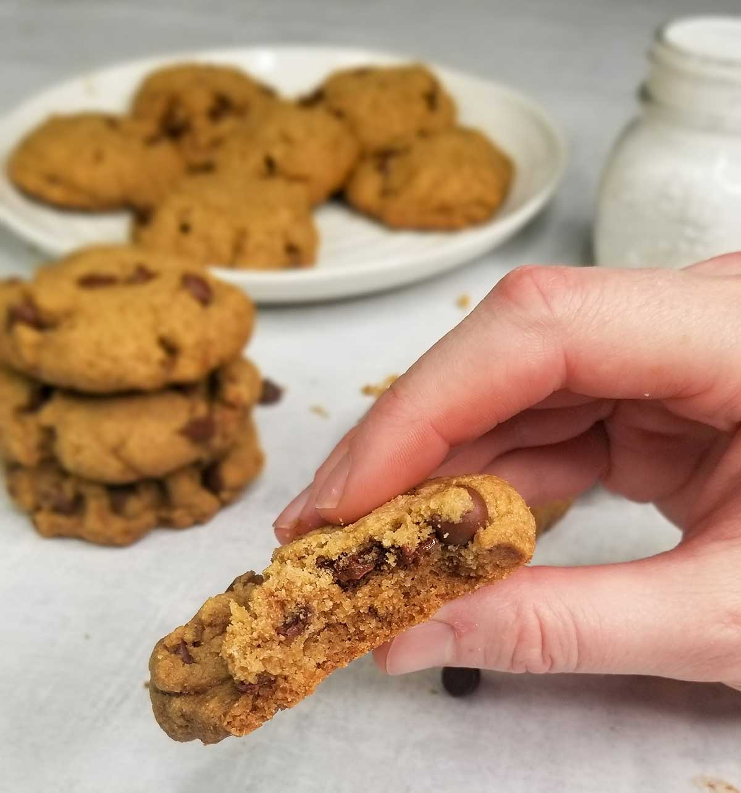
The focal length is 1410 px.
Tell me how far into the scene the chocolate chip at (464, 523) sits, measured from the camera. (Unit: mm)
About 228 mm.
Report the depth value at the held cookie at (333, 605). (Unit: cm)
About 23.3 cm.
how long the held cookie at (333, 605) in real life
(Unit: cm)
About 6.9 cm.
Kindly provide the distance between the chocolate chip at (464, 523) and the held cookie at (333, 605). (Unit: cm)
About 2.6 cm.
